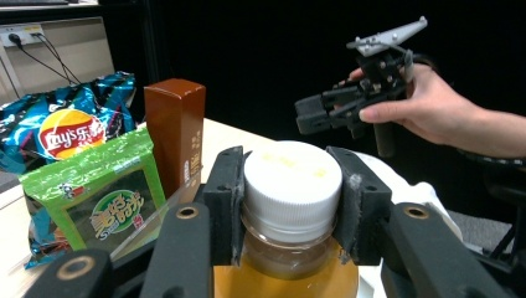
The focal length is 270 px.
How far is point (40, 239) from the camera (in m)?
0.292
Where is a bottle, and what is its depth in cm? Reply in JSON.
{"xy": [290, 267], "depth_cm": 8.2}
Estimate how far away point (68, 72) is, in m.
1.437
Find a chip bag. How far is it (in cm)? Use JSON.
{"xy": [65, 121], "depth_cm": 26.8}
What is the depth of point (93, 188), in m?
0.259
